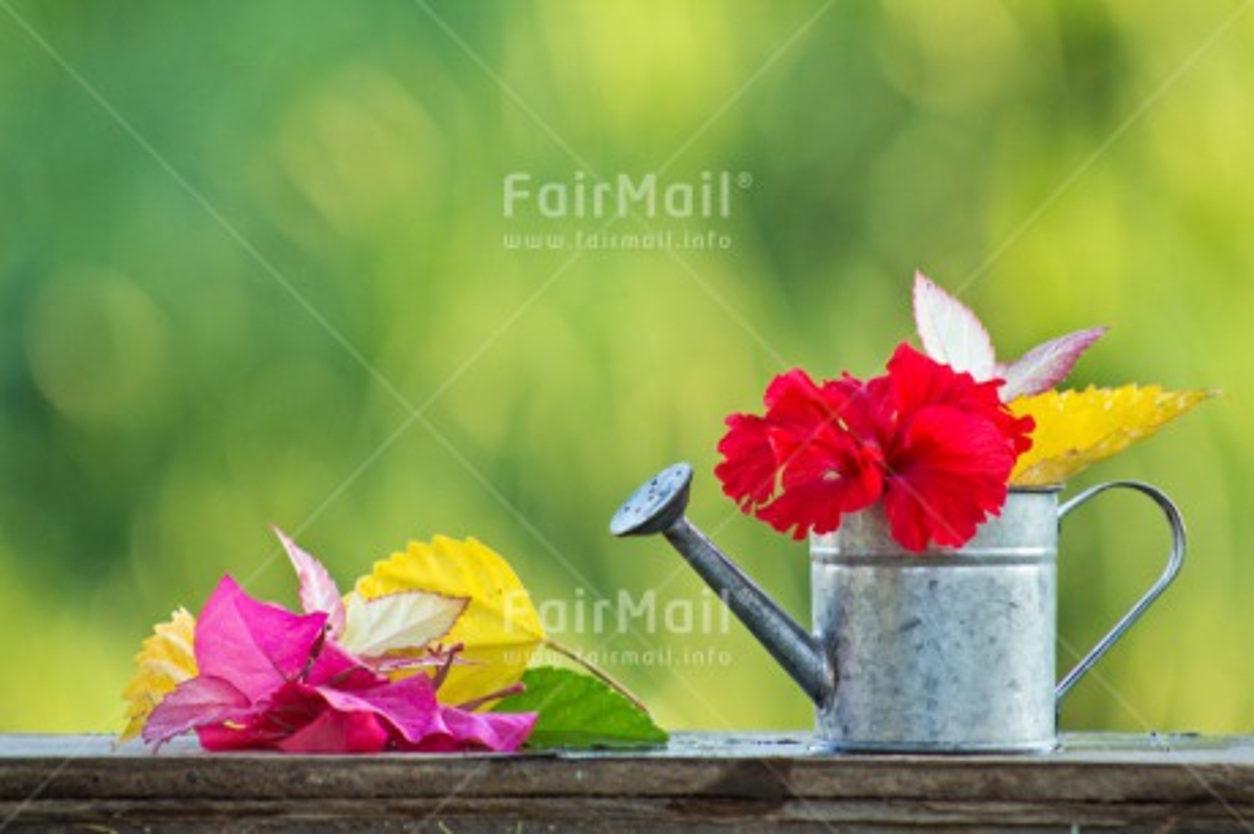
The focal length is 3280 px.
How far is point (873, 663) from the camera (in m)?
0.920
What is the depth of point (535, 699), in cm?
93.7
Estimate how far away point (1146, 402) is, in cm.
93.4
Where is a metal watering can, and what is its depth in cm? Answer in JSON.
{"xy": [917, 622], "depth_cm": 91.5}
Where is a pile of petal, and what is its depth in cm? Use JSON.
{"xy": [325, 677], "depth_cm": 91.1}
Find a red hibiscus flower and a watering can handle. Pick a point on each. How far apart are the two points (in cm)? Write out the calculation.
Red hibiscus flower: at (876, 451), depth ≈ 91.5 cm
Watering can handle: at (1149, 595), depth ≈ 95.2 cm
Difference across the image ≈ 9.2 cm
Depth difference = 95.2 − 91.5 = 3.7 cm
Distance = √(difference across the image² + depth difference²) = √(9.2² + 3.7²) = 9.9 cm
